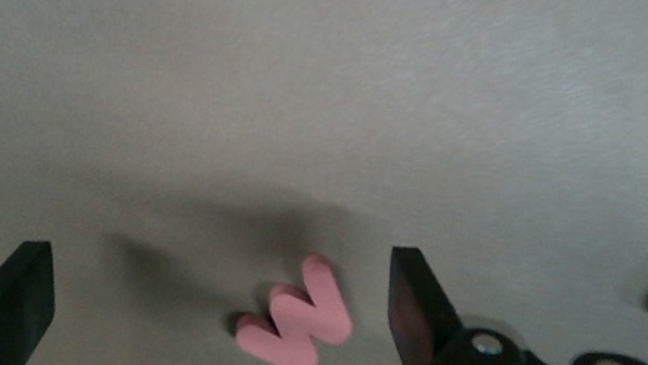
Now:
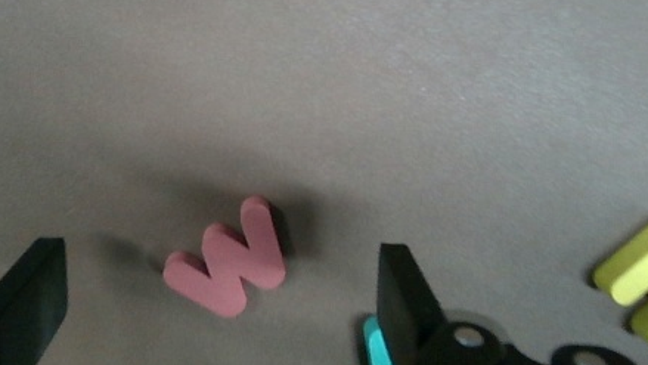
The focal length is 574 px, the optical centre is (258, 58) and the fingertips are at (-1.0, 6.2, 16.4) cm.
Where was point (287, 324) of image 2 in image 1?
out of view
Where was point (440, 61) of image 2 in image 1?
[472, 106]
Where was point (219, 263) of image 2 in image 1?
[288, 324]
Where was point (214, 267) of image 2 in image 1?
[284, 327]
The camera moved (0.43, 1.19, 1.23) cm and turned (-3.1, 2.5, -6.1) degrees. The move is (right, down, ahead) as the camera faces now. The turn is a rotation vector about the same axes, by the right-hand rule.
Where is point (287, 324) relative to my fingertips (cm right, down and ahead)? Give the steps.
Match in image 1: out of view, so can't triangulate
Estimated depth ~ 17.4 cm
Right of the camera = (x - centre x) * depth / focal length = (287 - 258) * 17.4 / 574 = 0.9 cm
Down from the camera = (y - centre y) * depth / focal length = (324 - 58) * 17.4 / 574 = 8.1 cm
Offset = (right, down, depth) - fingertips = (0.9, 8.1, 17.4) - (-1.0, 6.2, 16.4) = (1.9, 1.9, 1.0) cm
Between the fingers? no
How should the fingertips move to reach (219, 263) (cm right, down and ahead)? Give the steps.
Match in image 1: (288, 324)
Lens distortion: small
Corrected for the turn = (288, 324) rotated by (3.1, -2.5, 6.1) degrees = (236, 287)
Disparity in y = 287 - 263 = 24 px
Pixels from centre = 287 - 58 = 229 px
Depth = (focal length * move down - pixels from centre * move ahead) / disparity = (574 * 1.19 - 229 * 1.23) / 24 = (683.06 - 281.67) / 24 = 401.39 / 24 = 16.7 cm
Right of the camera = (x - centre x) * depth / focal length = (219 - 258) * 16.7 / 574 = -1.1 cm
Down from the camera = (y - centre y) * depth / focal length = (263 - 58) * 16.7 / 574 = 6.0 cm
Offset = (right, down, depth) - fingertips = (-1.1, 6.0, 16.7) - (-1.0, 6.2, 16.4) = (-0.1, -0.2, 0.3) cm
Between the fingers? yes
